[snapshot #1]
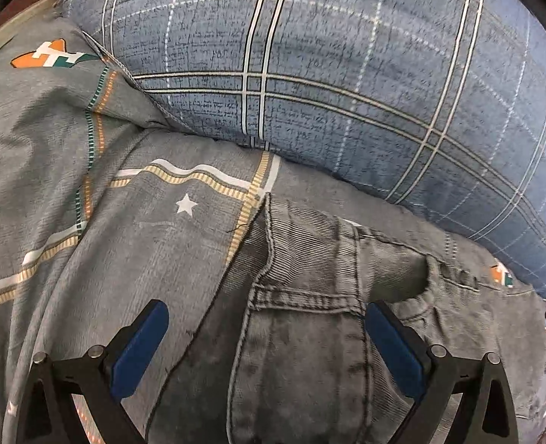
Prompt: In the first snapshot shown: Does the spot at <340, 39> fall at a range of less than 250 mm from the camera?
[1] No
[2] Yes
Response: 2

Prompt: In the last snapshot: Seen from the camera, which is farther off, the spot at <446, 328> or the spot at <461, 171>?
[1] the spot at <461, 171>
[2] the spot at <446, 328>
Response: 1

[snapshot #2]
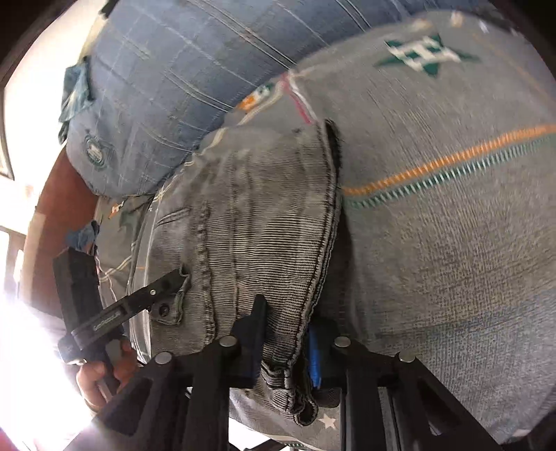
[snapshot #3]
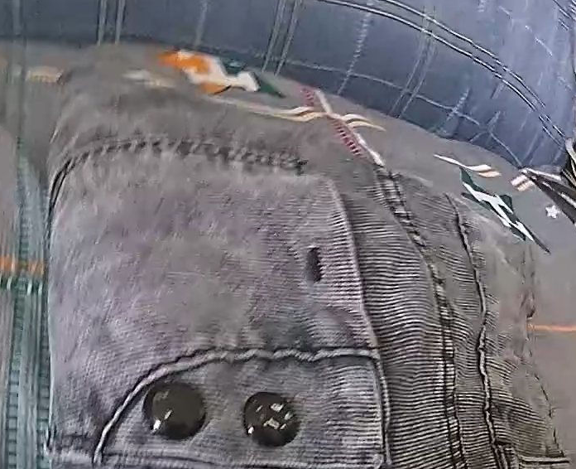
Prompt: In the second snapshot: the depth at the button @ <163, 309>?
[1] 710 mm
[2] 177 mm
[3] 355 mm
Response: 2

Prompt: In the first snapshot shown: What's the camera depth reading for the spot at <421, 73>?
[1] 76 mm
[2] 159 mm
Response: 2

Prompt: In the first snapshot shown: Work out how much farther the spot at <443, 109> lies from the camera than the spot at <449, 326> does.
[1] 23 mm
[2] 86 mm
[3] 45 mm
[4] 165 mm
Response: 1

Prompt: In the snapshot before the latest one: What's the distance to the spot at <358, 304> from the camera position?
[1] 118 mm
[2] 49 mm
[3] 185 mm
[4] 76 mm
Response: 1

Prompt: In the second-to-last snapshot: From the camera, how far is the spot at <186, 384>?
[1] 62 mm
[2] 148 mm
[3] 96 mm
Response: 1

